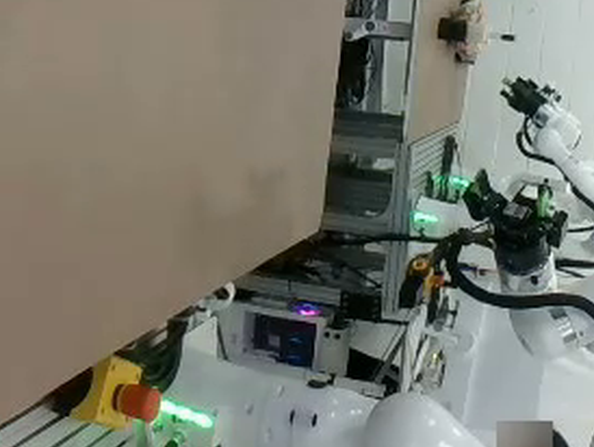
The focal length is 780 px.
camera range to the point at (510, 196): 110.3 centimetres
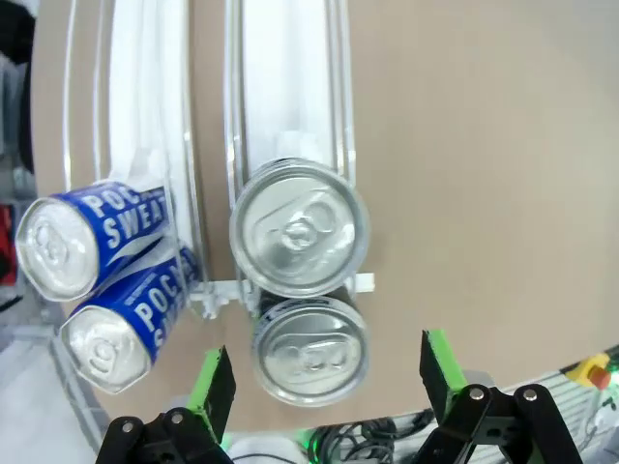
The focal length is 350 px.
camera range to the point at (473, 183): 29.0 centimetres
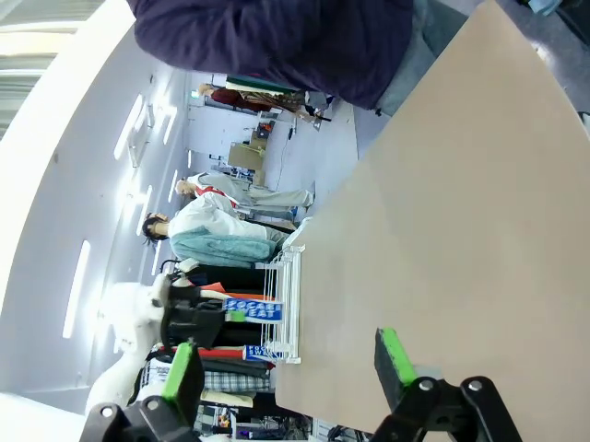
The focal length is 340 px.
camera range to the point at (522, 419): 28.2 centimetres
